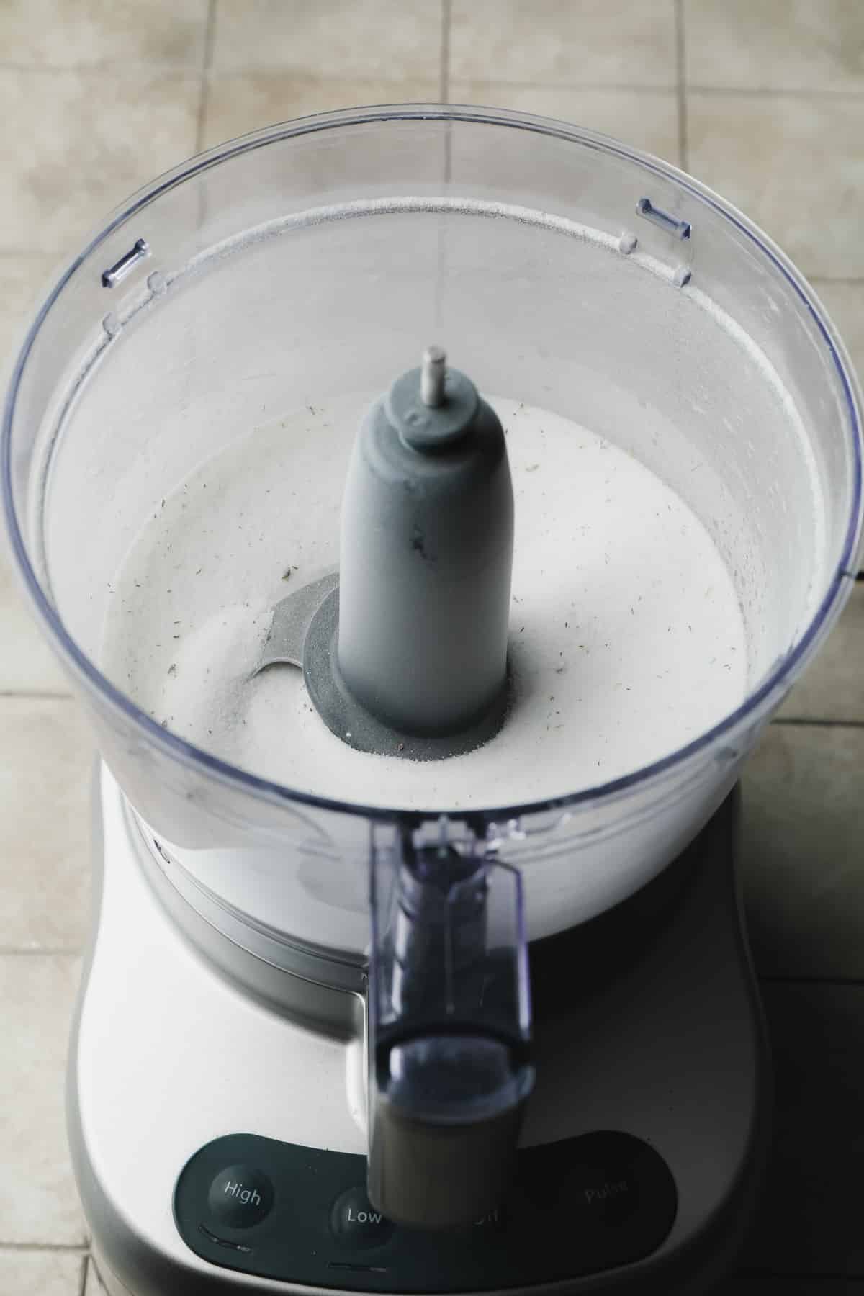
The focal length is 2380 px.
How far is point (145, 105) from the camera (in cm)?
96.7
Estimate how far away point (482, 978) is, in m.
0.543
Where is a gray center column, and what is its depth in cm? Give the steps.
Location: (420, 573)
Opposite edges: (405, 752), (439, 351)
Apparent size = sqrt((439 - 405)^2 + (752 - 351)^2) = 402 px
Physical size ≈ 10.1 cm
Distance from the camera = focal length * physical size / apparent size = 2380 * 10.1 / 402 = 59.8 cm
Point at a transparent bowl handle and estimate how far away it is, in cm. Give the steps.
Location: (446, 1028)
Opposite edges: (442, 822), (442, 1226)
Apparent size = 1226 - 822 = 404 px
Physical size ≈ 9.2 cm
Distance from the camera = focal length * physical size / apparent size = 2380 * 9.2 / 404 = 54.2 cm
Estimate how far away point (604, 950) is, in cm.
66.5
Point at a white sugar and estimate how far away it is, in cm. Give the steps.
Location: (569, 620)
Opposite edges: (113, 604), (740, 630)
Apparent size = sqrt((740 - 113)^2 + (630 - 604)^2) = 628 px
Physical size ≈ 17.7 cm
Distance from the camera = focal length * physical size / apparent size = 2380 * 17.7 / 628 = 67.1 cm
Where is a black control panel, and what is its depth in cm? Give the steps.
Location: (384, 1255)
Opposite edges: (178, 1220), (671, 1216)
Apparent size = sqrt((671 - 178)^2 + (1220 - 1216)^2) = 493 px
Physical size ≈ 13.4 cm
Distance from the camera = focal length * physical size / apparent size = 2380 * 13.4 / 493 = 64.7 cm
